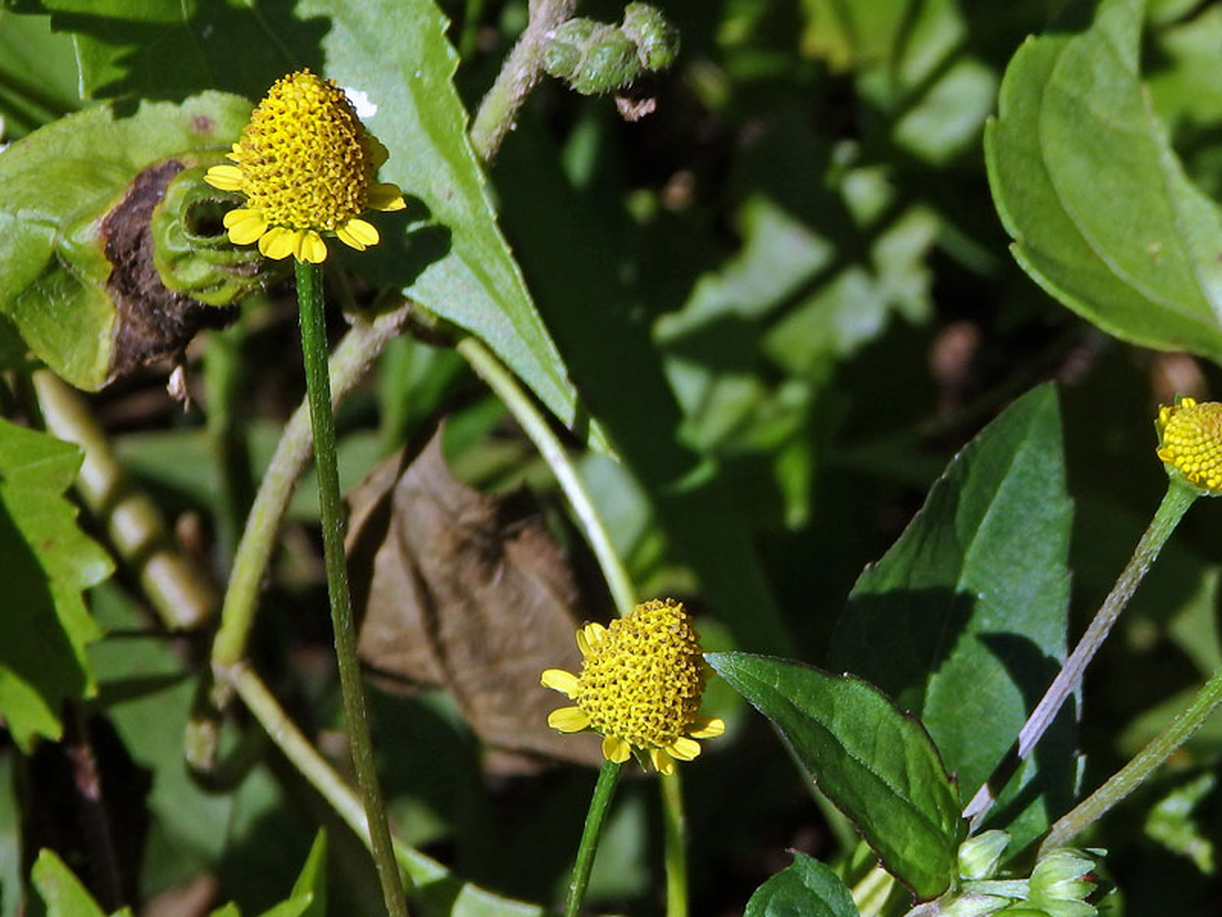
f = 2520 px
The estimated width of the lance-shaped leaf at 975,598 is 0.013 meters.
The estimate for the length of the withered leaf at 463,599 is 0.026 meters.
Side to side, the width of the yellow disc floret at 304,171 is about 0.010 meters.
